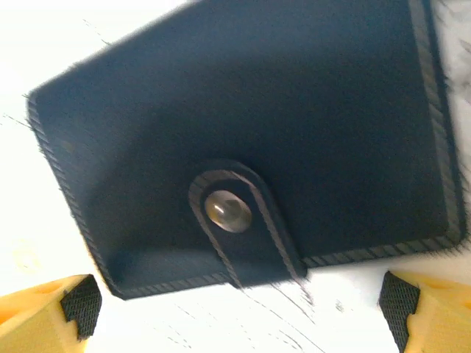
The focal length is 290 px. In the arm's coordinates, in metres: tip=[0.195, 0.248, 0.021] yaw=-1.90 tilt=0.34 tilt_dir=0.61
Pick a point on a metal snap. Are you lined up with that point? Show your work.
Metal snap: at (227, 209)
Going straight down, the gripper lands at: (241, 285)
Gap right in the picture: about -0.002 m
Gap up in the picture: about 0.028 m
Picture right, in the arm's axes = (cos(yaw), sin(yaw)) = (cos(-1.90), sin(-1.90)) = (-0.323, -0.946)
Picture up, in the arm's axes = (-sin(yaw), cos(yaw)) = (0.946, -0.323)
Move = gap right * picture right + gap up * picture up = -0.002 * (-0.323, -0.946) + 0.028 * (0.946, -0.323) = (0.027, -0.007) m
New position = tip + move = (0.195, 0.248) + (0.027, -0.007) = (0.222, 0.241) m
Length of the move = sqrt(0.027^2 + (-0.007)^2) = 0.028 m
Lined up (within 0.02 m)? 0.028 >= 0.02, so no
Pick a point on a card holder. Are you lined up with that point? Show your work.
Card holder: at (243, 132)
Going straight down, the gripper lands at: (241, 285)
Gap right in the picture: about 0.003 m
Gap up in the picture: about 0.050 m
Picture right, in the arm's axes = (cos(yaw), sin(yaw)) = (cos(-1.90), sin(-1.90)) = (-0.323, -0.946)
Picture up, in the arm's axes = (-sin(yaw), cos(yaw)) = (0.946, -0.323)
Move = gap right * picture right + gap up * picture up = 0.003 * (-0.323, -0.946) + 0.050 * (0.946, -0.323) = (0.046, -0.019) m
New position = tip + move = (0.195, 0.248) + (0.046, -0.019) = (0.241, 0.229) m
Length of the move = sqrt(0.046^2 + (-0.019)^2) = 0.050 m
Lined up (within 0.02 m)? 0.050 >= 0.02, so no
